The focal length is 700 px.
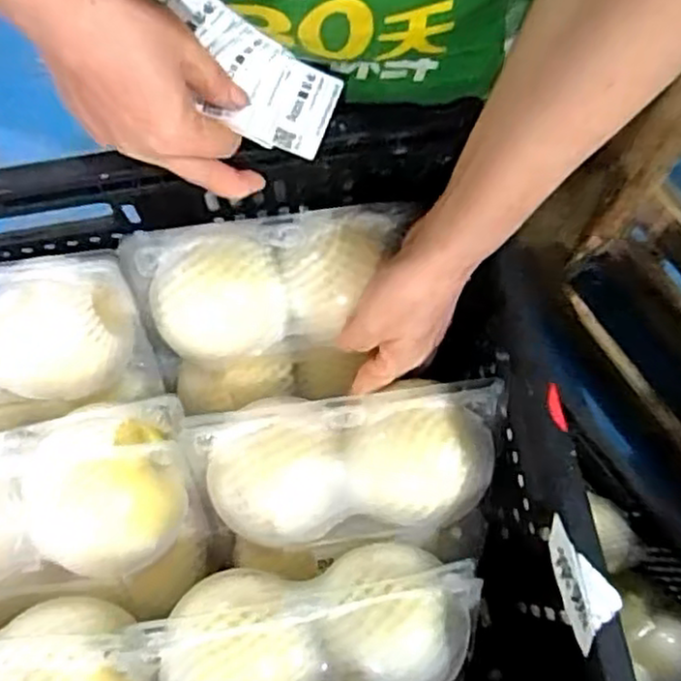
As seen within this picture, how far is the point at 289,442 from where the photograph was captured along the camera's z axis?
439 mm

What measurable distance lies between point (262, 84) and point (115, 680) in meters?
0.348

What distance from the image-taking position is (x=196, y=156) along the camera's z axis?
39.3 cm

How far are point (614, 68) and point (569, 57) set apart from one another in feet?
0.069

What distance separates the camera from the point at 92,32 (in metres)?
0.328

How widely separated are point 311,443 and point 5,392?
0.203 metres

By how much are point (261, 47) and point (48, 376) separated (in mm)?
243

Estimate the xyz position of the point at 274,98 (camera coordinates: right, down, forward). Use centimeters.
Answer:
(-3.7, -13.9, 41.9)

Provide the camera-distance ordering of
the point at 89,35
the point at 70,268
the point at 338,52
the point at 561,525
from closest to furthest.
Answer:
the point at 89,35
the point at 561,525
the point at 338,52
the point at 70,268

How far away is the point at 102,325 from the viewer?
45.8cm

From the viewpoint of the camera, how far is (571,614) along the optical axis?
37.1 cm

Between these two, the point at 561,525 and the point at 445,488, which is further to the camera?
the point at 445,488

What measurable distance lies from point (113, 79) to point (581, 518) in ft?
1.038

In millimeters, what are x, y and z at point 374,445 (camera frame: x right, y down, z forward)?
(22, 66, 433)

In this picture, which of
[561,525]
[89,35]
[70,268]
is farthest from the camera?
[70,268]

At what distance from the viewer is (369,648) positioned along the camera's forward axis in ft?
1.260

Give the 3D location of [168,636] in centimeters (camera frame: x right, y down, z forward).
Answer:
(-9.6, 16.8, 39.1)

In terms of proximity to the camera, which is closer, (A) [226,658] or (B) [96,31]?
(B) [96,31]

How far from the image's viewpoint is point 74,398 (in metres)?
0.472

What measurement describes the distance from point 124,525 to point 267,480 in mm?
89

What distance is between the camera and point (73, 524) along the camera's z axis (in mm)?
422

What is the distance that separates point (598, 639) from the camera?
34.4cm
